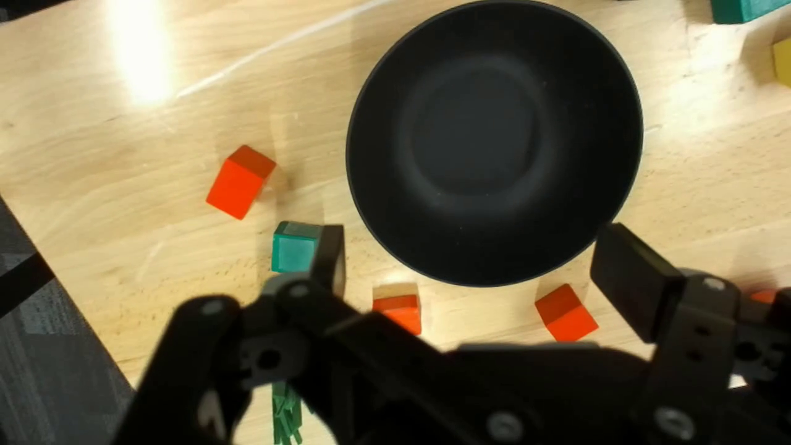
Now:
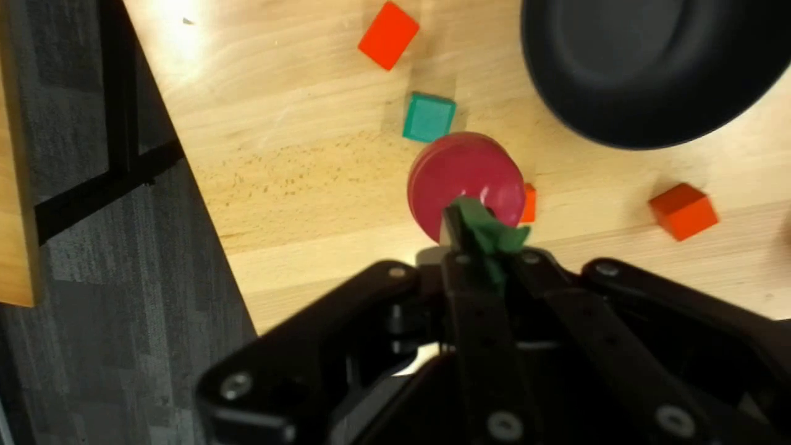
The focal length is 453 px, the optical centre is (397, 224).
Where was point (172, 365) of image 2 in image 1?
hidden
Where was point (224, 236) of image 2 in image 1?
[120, 361]
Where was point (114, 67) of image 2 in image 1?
hidden
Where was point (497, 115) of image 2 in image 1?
[370, 237]
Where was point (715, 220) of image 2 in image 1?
[595, 326]
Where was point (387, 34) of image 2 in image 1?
[232, 189]
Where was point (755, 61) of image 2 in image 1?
[597, 194]
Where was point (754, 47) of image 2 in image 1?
[597, 179]
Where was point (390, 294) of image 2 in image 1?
on the gripper
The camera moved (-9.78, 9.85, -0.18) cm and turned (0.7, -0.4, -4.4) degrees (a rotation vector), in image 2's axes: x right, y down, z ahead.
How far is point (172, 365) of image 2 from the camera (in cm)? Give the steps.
Match in image 1: hidden, so can't triangulate
Depth by eye ≈ 158.8 cm
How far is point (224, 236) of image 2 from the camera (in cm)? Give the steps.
Match in image 1: (120, 361)
Lens distortion: small
Corrected for the turn = (120, 361) rotated by (-0.7, 0.4, 4.4) degrees = (113, 345)
Disparity in x = 113 - 224 = -111 px
Pixels from centre = 113 - 397 = -284 px
Depth = (focal length · move right - pixels from centre · move ahead) / disparity = (453 · (-9.78) - (-284) · (-0.18)) / (-111) = (-4430.34 - 51.12) / (-111) = -4481.46 / (-111) = 40.4 cm
